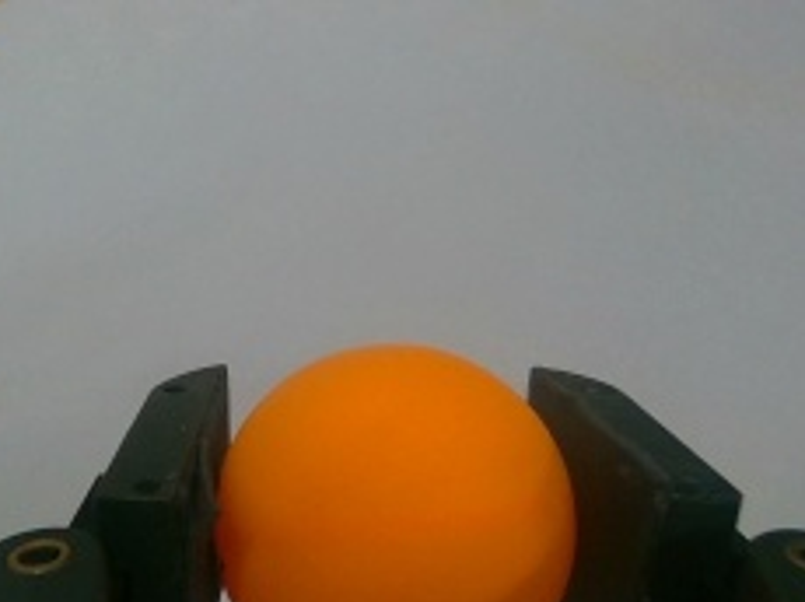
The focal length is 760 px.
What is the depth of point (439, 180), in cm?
24.5
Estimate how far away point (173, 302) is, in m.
0.205
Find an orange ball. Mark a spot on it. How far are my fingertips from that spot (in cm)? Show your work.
Where the fingertips would meet: pixel (369, 463), depth ~ 11.2 cm
Orange ball: pixel (397, 530), depth ~ 7.8 cm
Ahead = object depth - fingertip depth = 7.8 - 11.2 = -3.4 cm
Right of the fingertips ~ 0.0 cm
Down from the fingertips ~ 0.5 cm
Straight-line distance = sqrt(ahead**2 + right**2 + down**2) = sqrt((-3.4)**2 + 0.0**2 + 0.5**2) = 3.4 cm
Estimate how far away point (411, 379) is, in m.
0.087
